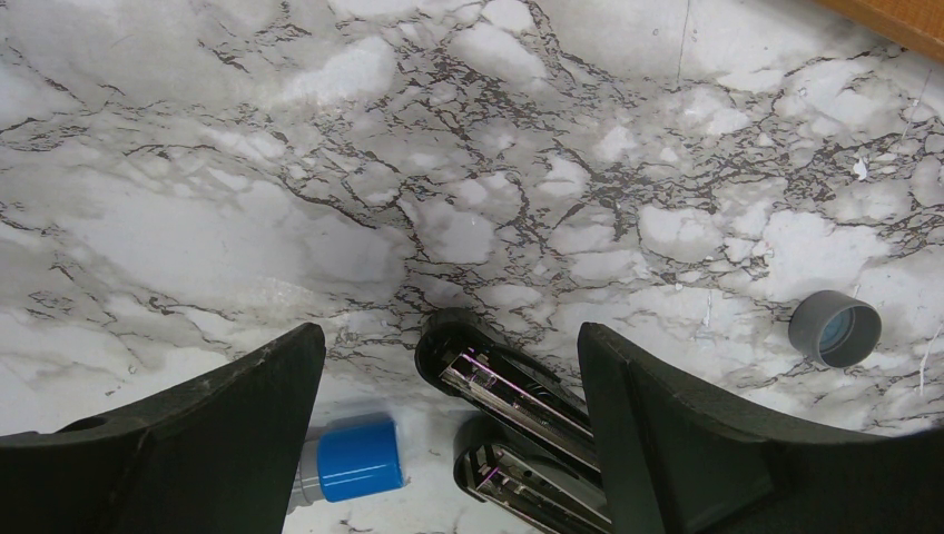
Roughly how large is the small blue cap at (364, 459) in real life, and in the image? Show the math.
Physical span ≈ 3.1 cm
Opposite edges: (317, 470), (396, 453)
Span in the image = √((396 − 317)² + (470 − 453)²) = 81 px
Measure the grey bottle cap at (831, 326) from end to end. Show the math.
Physical span ≈ 3.7 cm
Opposite edges: (796, 309), (873, 348)
Span in the image = √((873 − 796)² + (348 − 309)²) = 86 px
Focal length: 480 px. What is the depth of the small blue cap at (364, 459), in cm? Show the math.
Depth = focal length × physical span ÷ span in the image = 480 × 3.1 ÷ 81 = 18.4 cm
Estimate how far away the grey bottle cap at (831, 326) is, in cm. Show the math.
Depth = focal length × physical span ÷ span in the image = 480 × 3.7 ÷ 86 = 20.7 cm
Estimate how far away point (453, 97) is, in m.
0.17
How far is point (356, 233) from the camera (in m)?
0.18
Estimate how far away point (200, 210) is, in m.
0.17
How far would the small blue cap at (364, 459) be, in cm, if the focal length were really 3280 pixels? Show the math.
Depth = focal length × physical span ÷ span in the image = 3280 × 3.1 ÷ 81 = 125.5 cm
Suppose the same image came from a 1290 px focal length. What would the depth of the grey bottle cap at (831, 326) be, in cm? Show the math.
Depth = focal length × physical span ÷ span in the image = 1290 × 3.7 ÷ 86 = 55.5 cm
